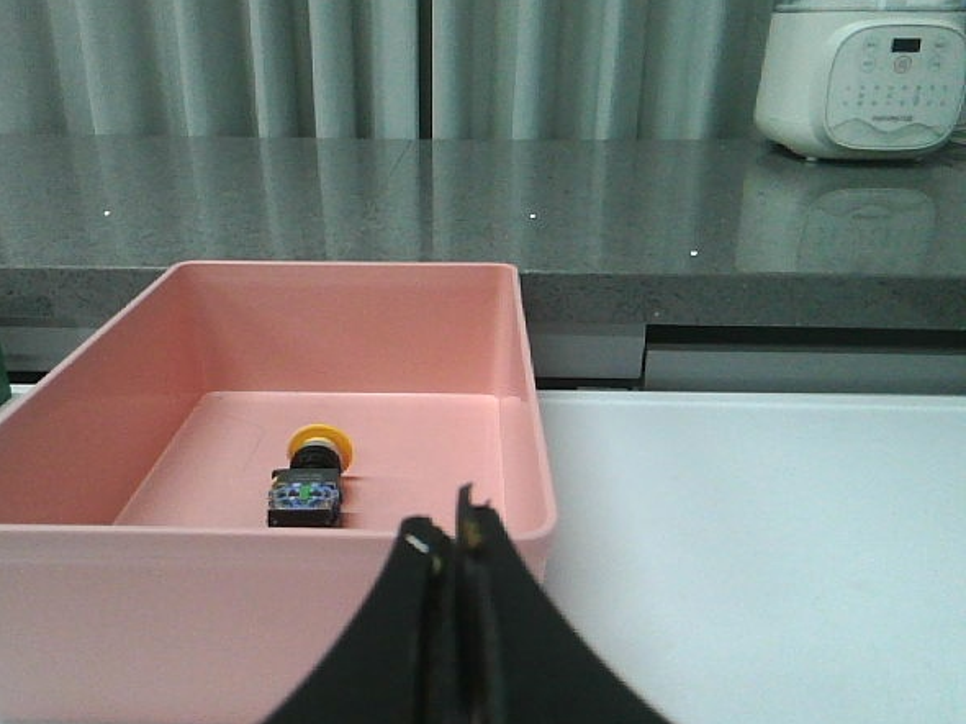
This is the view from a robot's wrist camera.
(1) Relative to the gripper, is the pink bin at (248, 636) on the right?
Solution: No.
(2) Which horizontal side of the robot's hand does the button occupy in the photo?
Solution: Left.
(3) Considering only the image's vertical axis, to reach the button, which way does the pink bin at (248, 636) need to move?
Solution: Up.
